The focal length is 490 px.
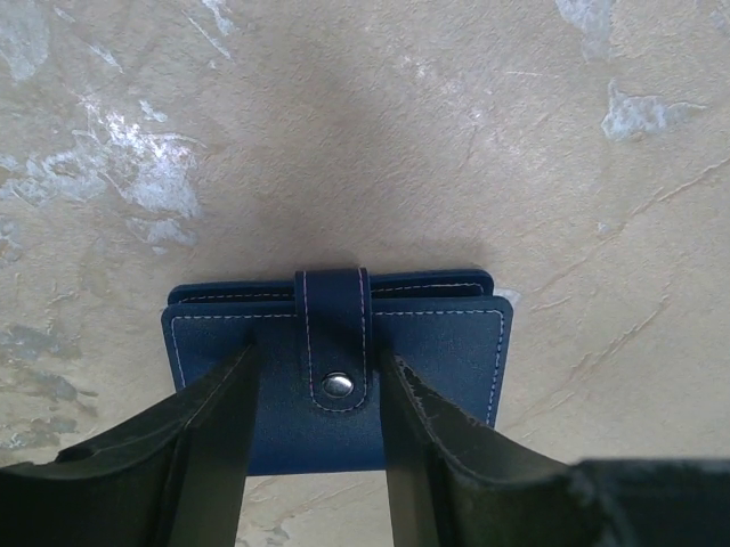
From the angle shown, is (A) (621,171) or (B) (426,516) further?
(A) (621,171)

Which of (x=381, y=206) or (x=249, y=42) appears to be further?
(x=381, y=206)

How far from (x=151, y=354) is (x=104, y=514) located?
12.4 centimetres

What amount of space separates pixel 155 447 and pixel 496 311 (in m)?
0.103

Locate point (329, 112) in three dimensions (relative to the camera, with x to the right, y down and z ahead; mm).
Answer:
(-10, -43, 132)

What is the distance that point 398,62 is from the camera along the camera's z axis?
128 millimetres

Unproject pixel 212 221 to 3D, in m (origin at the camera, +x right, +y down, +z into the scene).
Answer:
(-0.045, -0.015, 0.143)

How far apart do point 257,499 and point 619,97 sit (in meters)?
0.197

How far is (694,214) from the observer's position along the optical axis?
0.159 m

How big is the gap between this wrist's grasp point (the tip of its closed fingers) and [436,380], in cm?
3.8

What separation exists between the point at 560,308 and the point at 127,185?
144 mm

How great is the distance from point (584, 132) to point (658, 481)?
0.129 metres

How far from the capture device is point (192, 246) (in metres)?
0.146

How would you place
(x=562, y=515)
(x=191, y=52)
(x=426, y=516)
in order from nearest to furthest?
(x=562, y=515) → (x=426, y=516) → (x=191, y=52)

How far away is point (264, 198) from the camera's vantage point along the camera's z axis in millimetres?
141

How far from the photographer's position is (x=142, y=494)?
0.184 feet

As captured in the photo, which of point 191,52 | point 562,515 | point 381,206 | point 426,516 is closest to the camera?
point 562,515

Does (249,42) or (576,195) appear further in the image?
(576,195)

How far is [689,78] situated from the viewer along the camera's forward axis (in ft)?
0.452

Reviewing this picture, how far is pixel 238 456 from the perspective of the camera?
0.110m

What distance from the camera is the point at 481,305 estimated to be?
145mm

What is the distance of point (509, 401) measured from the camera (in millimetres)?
190

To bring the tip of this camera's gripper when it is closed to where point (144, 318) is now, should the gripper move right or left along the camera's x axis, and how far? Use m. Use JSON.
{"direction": "left", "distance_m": 0.058}

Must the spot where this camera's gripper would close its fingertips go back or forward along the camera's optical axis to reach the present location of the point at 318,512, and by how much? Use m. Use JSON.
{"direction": "forward", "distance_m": 0.064}

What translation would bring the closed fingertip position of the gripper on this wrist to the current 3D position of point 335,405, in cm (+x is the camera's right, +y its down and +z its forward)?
(0.5, 1.5, 0.4)

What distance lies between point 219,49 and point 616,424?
0.199 m

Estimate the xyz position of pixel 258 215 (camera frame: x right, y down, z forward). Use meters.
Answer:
(-0.032, -0.017, 0.144)
